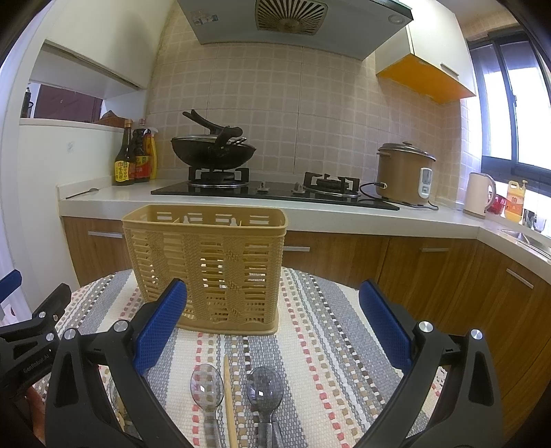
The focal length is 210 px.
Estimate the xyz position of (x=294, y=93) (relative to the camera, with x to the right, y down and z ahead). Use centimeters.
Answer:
(9.7, -64.6, 90.2)

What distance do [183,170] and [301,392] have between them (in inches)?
41.18

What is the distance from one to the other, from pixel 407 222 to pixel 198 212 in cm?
49.9

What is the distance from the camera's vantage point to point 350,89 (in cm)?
90.2

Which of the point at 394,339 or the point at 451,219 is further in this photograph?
the point at 451,219

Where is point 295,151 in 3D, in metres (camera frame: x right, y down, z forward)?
(0.101, -0.356, 0.989)

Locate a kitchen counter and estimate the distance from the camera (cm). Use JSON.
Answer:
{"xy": [333, 216], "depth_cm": 46.2}

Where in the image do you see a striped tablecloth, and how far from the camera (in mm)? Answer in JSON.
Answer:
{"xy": [326, 344], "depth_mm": 229}

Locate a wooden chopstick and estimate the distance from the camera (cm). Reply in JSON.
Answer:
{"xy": [227, 396], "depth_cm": 15.3}

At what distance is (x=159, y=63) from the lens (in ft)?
2.567

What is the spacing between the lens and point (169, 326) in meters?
0.080

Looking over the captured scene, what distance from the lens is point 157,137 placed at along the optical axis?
0.913m

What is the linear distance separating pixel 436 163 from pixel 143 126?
1.666 metres

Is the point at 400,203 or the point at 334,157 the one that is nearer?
the point at 400,203

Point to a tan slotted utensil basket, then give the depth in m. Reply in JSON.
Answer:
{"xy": [206, 268], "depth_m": 0.208}

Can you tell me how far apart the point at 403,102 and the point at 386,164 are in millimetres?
563

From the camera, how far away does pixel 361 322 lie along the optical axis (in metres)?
0.262

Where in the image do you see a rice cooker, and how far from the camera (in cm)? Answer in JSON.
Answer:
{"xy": [406, 172], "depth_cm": 71.2}

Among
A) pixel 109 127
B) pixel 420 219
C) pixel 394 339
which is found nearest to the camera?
pixel 394 339

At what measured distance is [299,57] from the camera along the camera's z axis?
84.0 centimetres

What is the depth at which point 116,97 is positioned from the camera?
78.1cm

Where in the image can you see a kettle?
(478, 195)

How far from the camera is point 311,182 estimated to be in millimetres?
768
